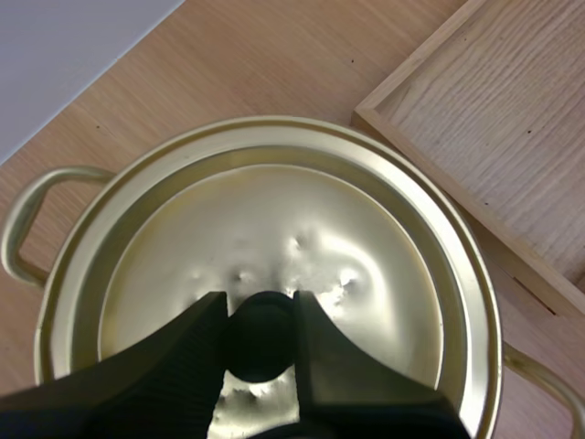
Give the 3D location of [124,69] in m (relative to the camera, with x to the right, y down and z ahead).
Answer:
(-0.117, -0.100, 0.236)

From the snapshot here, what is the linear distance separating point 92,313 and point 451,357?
138 mm

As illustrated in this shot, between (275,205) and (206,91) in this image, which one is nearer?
(275,205)

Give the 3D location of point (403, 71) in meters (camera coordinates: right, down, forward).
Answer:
(0.059, -0.084, 0.201)

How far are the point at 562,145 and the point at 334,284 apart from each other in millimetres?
168

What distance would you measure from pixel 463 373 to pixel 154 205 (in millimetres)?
135

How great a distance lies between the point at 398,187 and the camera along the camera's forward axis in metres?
0.140

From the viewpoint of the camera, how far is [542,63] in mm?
213

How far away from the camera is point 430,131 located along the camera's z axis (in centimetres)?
20.9

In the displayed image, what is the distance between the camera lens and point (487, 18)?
0.219 meters

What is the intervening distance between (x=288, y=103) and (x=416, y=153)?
0.086m

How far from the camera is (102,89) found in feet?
0.769

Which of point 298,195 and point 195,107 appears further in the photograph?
point 195,107

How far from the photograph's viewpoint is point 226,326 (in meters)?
0.122

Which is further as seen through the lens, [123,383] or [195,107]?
[195,107]

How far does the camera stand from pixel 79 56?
0.240m

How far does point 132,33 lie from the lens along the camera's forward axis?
237mm

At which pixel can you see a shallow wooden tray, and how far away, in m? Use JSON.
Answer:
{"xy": [512, 101], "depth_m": 0.210}
